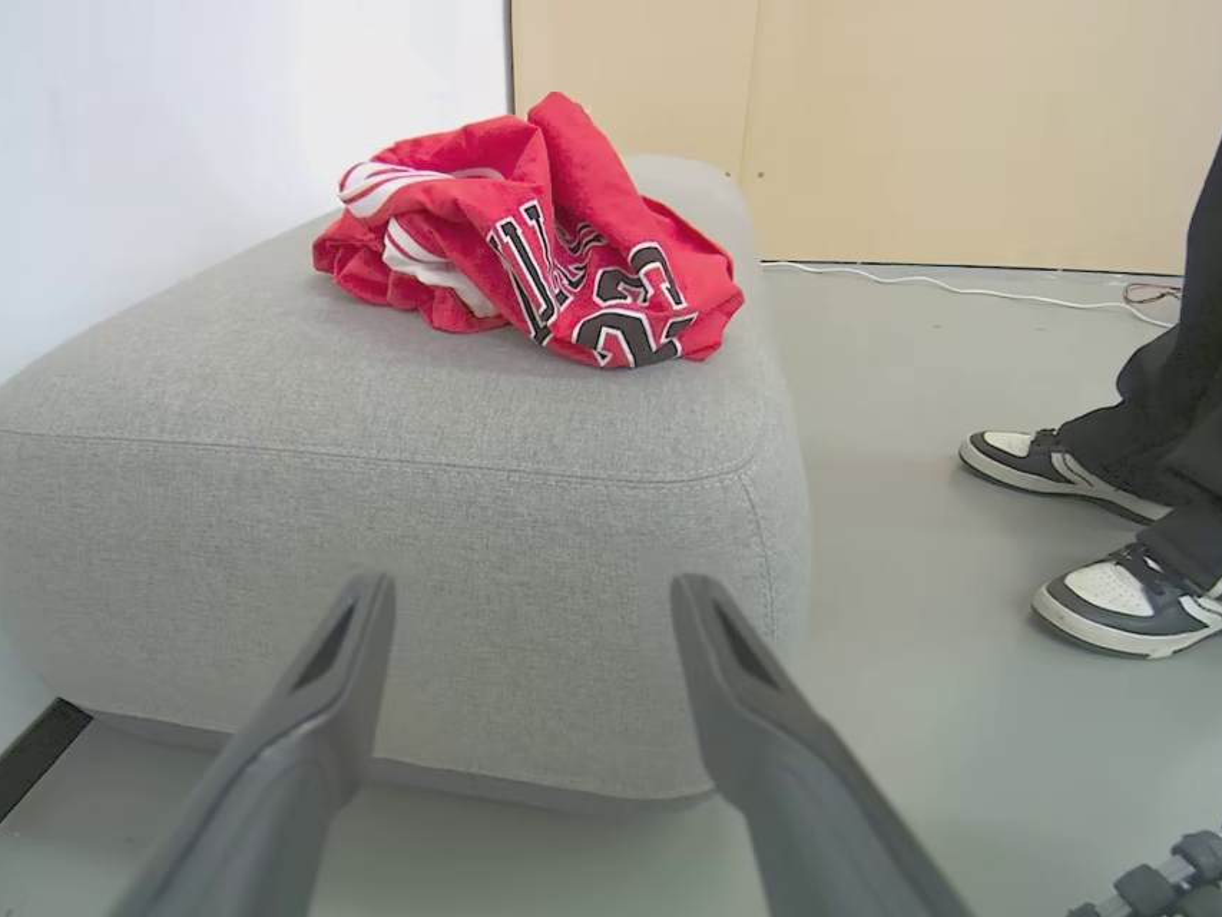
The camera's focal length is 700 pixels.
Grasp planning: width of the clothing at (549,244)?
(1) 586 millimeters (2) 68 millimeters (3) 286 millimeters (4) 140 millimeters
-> 4
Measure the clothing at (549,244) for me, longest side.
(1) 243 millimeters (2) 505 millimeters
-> 1
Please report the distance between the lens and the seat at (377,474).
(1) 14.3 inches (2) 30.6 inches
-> 1
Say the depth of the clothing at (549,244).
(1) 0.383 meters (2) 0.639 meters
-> 1
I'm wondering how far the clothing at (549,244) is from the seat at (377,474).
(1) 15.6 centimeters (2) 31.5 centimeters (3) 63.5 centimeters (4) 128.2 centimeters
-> 1
